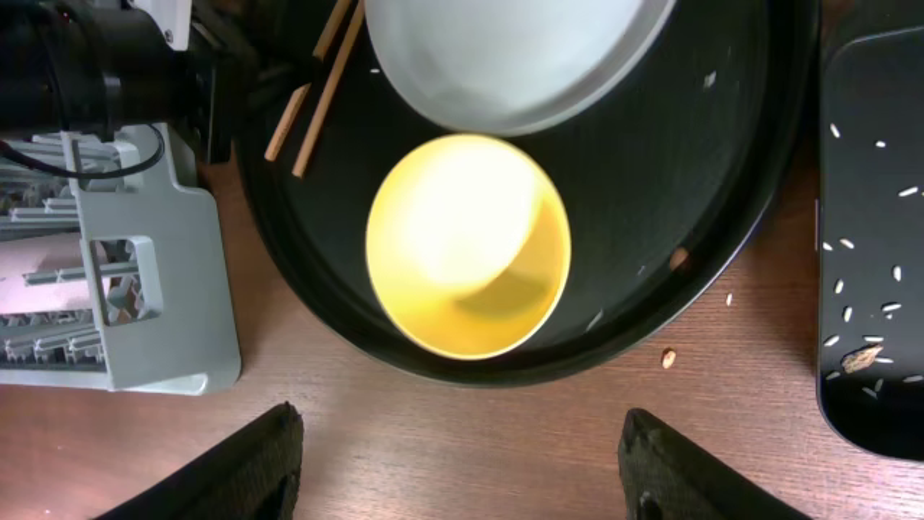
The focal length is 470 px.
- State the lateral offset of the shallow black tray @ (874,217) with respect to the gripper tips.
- 0.188 m to the right, more or less.
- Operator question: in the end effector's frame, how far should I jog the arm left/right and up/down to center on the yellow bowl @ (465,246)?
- Move the gripper 0.003 m to the right and 0.040 m down.
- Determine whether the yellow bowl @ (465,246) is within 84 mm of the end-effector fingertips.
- No
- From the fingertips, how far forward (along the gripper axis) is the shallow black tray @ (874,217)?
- 0.128 m or so.
